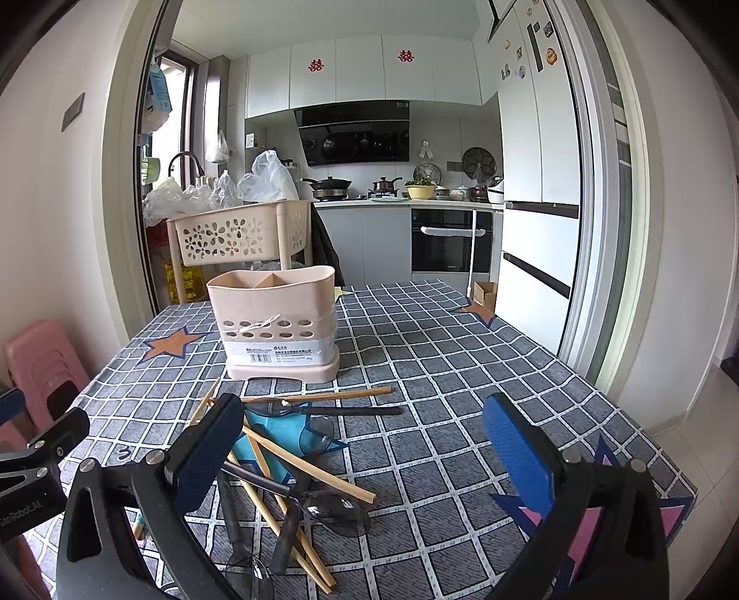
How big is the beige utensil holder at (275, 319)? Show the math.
True span ≈ 14.0 cm
Opposite edges: (270, 271), (276, 377)
Apparent span = √((276 - 270)² + (377 - 271)²) = 106 px
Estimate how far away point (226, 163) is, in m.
1.891
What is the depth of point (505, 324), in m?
0.469
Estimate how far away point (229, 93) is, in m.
1.670
